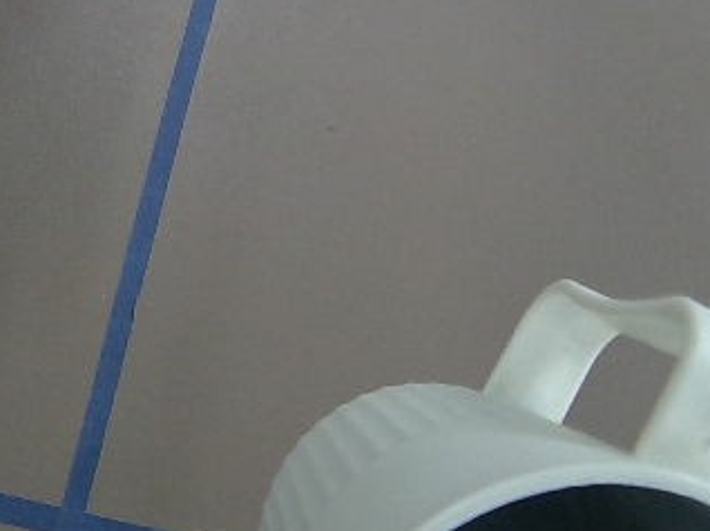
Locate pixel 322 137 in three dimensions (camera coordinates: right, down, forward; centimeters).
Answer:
(-1.4, -5.7, 45.7)

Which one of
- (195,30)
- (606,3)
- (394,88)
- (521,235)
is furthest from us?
(606,3)

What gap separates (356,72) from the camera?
1.542ft

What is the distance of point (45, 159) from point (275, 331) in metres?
0.120

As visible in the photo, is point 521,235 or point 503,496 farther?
point 521,235

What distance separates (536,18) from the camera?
1.768 ft

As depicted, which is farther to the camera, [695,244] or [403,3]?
[695,244]

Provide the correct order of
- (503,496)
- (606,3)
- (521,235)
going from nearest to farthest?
1. (503,496)
2. (521,235)
3. (606,3)

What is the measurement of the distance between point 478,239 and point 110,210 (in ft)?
0.613

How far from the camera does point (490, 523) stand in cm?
22.6

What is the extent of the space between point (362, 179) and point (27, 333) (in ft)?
0.550

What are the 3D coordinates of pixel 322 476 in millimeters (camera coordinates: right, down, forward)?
(-6, 35, 178)

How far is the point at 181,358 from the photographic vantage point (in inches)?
16.11

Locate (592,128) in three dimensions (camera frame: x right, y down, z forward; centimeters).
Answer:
(12.2, -7.2, 55.4)

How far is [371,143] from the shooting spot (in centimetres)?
47.2

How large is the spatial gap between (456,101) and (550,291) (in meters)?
0.306

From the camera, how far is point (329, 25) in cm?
46.4

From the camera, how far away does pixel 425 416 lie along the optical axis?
0.179m

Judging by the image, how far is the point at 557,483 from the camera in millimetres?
155

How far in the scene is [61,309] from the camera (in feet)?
1.253

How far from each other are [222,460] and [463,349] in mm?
133

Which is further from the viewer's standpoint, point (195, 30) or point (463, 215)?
point (463, 215)
